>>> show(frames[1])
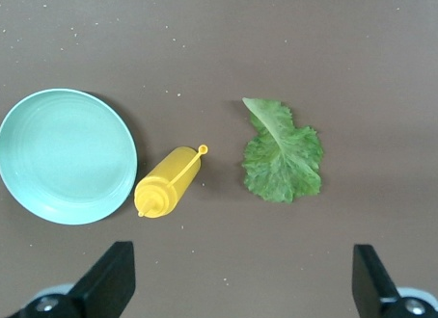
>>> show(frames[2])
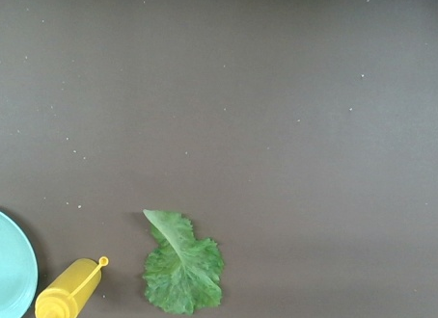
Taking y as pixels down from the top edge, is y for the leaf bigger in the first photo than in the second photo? No.
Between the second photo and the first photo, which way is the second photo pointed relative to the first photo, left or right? Right.
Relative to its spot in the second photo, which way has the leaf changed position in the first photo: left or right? Right.
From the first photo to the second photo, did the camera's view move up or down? Up.
